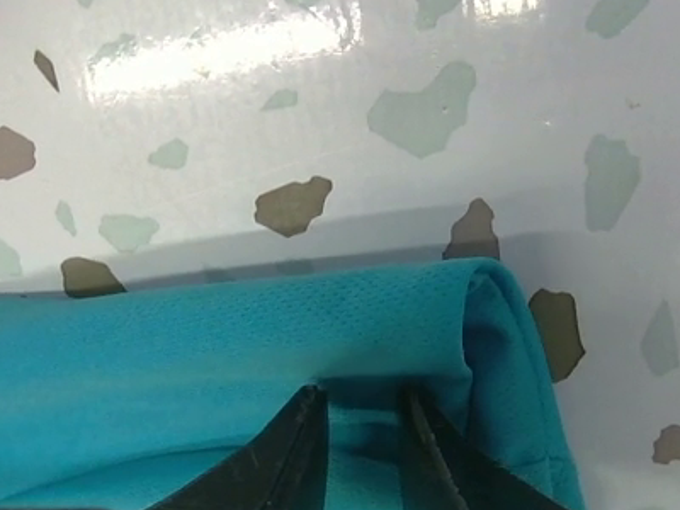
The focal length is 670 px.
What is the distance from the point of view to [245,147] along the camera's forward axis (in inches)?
5.71

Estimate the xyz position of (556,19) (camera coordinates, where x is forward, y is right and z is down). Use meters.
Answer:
(0.117, 0.037, -0.040)

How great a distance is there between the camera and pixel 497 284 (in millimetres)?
130

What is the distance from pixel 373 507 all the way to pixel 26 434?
0.102 metres

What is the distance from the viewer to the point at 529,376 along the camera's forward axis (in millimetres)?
133

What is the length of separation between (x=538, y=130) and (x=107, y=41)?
92mm

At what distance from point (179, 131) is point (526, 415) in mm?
95

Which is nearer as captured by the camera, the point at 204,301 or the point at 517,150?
the point at 517,150

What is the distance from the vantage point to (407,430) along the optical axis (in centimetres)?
12.7

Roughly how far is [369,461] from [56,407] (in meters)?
0.087

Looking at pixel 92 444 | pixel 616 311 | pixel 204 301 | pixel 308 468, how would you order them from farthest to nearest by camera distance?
pixel 92 444 → pixel 204 301 → pixel 616 311 → pixel 308 468

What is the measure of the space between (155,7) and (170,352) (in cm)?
7.4

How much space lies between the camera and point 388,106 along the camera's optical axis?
132 millimetres

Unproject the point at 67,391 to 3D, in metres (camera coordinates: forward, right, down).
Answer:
(0.173, -0.071, 0.036)

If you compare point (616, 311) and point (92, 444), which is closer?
point (616, 311)

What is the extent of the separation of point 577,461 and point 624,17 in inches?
3.48

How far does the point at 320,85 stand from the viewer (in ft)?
0.443

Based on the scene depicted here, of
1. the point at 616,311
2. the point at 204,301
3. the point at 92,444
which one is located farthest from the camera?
the point at 92,444

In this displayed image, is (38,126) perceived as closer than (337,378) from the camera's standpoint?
No

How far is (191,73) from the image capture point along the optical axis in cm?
14.4

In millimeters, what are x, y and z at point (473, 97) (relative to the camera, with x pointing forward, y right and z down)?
(125, 25, -29)

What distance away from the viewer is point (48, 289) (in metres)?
0.179

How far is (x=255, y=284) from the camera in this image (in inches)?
5.72
